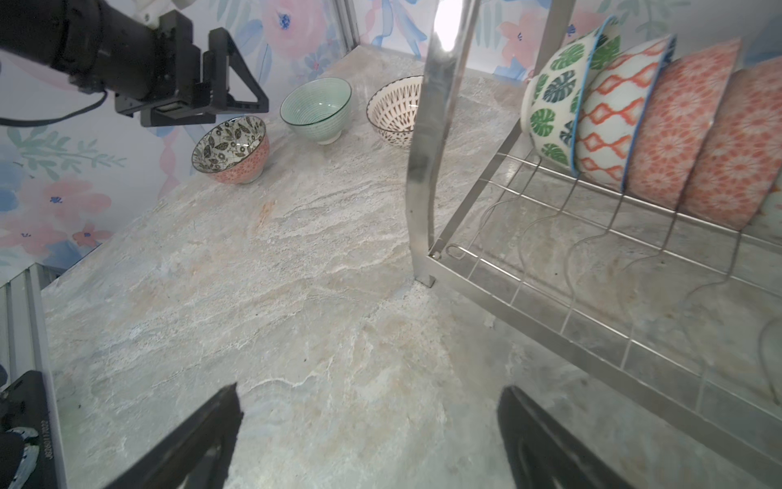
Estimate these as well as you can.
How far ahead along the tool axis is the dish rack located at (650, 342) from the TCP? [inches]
4.1 in along the approach axis.
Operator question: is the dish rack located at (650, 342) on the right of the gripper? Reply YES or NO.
YES
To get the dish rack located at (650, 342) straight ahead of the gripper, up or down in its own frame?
It's down.
